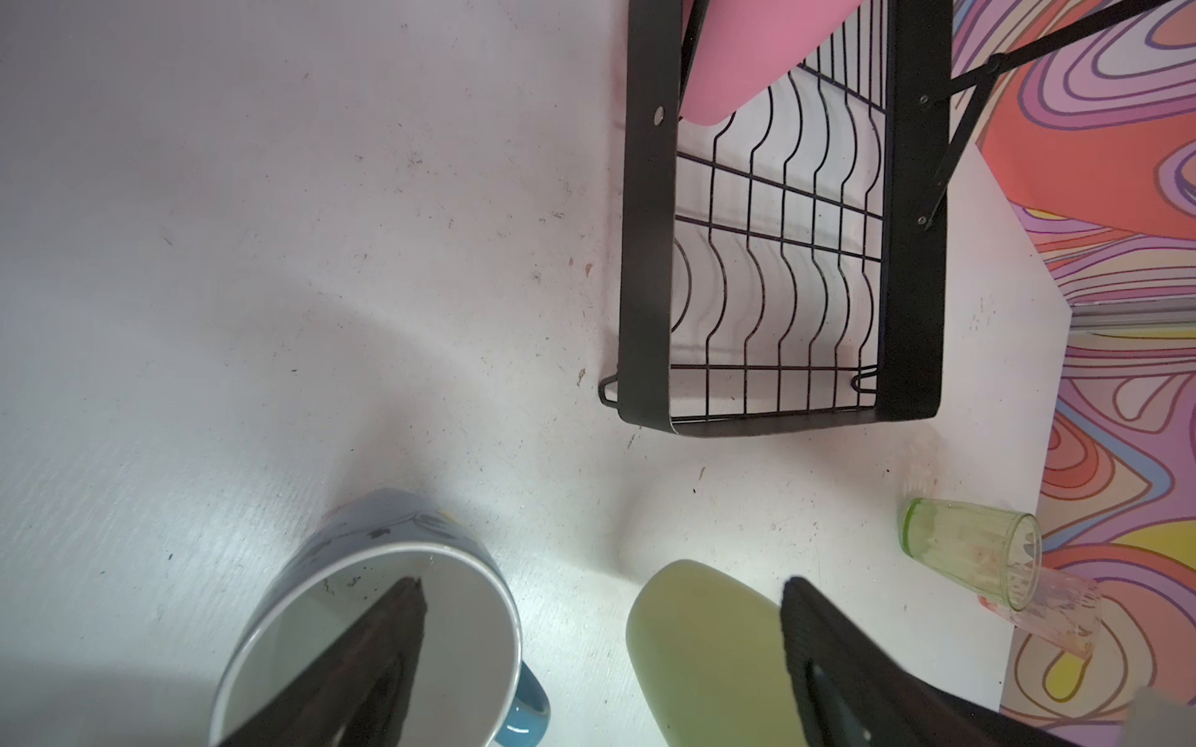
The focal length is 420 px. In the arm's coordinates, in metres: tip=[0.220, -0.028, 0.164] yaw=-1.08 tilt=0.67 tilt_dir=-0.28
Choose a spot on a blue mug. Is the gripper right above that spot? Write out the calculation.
Blue mug: at (479, 698)
Going straight down, the gripper lands at: (458, 467)
Offset right in the image ~ -0.011 m (measured parallel to the ground, though from here the point appears right of the landing spot)
Offset up in the image ~ -0.055 m
Image right, in the arm's axes = (cos(yaw), sin(yaw)) = (cos(-1.08), sin(-1.08)) = (0.471, -0.882)
Image up, in the arm's axes = (-sin(yaw), cos(yaw)) = (0.882, 0.471)
Move = offset right * image right + offset up * image up = -0.011 * (0.471, -0.882) + (-0.055) * (0.882, 0.471) = (-0.054, -0.016) m
New position = tip + move = (0.220, -0.028) + (-0.054, -0.016) = (0.166, -0.044) m
Length of the move = sqrt((-0.054)**2 + (-0.016)**2) = 0.056 m
Lined up (within 0.02 m)? 0.056 >= 0.02, so no
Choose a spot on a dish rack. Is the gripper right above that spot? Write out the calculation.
Dish rack: at (799, 250)
Going straight down, the gripper lands at: (458, 467)
Offset right in the image ~ 0.250 m
Offset up in the image ~ 0.134 m
Image right, in the arm's axes = (cos(yaw), sin(yaw)) = (cos(-1.08), sin(-1.08)) = (0.471, -0.882)
Image up, in the arm's axes = (-sin(yaw), cos(yaw)) = (0.882, 0.471)
Move = offset right * image right + offset up * image up = 0.250 * (0.471, -0.882) + 0.134 * (0.882, 0.471) = (0.236, -0.157) m
New position = tip + move = (0.220, -0.028) + (0.236, -0.157) = (0.456, -0.185) m
Length of the move = sqrt(0.236**2 + (-0.157)**2) = 0.283 m
Lined up (within 0.02 m)? 0.283 >= 0.02, so no
